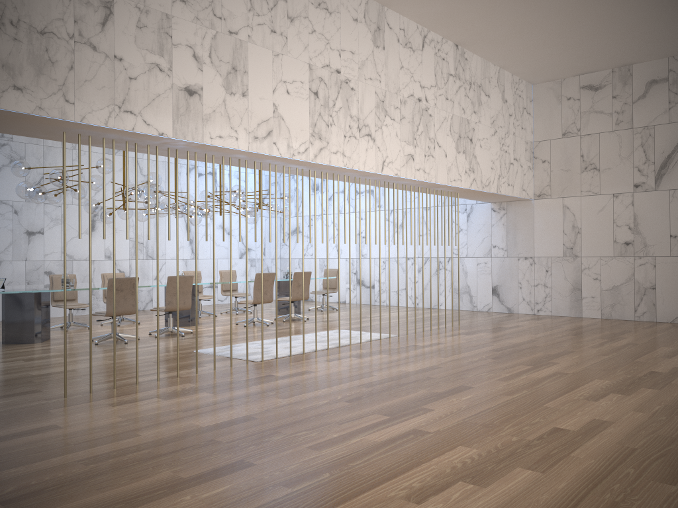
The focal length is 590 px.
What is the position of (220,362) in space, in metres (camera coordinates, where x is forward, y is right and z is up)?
(7.14, -1.44, -1.33)

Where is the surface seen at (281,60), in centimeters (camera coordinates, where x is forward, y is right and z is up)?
(712, -69, 235)

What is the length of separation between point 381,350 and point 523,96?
719cm

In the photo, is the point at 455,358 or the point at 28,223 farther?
the point at 28,223

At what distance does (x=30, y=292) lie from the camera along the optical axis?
27.0 feet

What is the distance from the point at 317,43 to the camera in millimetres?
7601

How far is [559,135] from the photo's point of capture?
12.4m

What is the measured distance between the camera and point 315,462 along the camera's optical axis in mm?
3653

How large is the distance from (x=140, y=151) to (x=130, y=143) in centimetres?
43

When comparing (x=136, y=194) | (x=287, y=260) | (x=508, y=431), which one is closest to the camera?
(x=508, y=431)

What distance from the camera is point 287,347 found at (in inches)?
321

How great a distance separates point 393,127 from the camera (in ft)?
29.0

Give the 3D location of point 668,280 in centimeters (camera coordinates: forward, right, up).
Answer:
(1104, 619, -50)

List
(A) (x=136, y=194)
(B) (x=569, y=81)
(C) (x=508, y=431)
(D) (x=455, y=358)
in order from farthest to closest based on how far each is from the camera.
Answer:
(B) (x=569, y=81)
(D) (x=455, y=358)
(A) (x=136, y=194)
(C) (x=508, y=431)

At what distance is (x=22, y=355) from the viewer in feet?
25.6

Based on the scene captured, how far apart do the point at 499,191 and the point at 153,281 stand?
695 cm

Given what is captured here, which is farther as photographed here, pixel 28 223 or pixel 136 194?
pixel 28 223

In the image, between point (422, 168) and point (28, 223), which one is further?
point (28, 223)

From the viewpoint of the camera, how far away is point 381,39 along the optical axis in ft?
28.3

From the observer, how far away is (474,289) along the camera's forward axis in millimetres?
13679

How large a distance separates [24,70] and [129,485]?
356 centimetres

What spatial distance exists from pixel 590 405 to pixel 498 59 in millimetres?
7907

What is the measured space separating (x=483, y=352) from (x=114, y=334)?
4.63 m
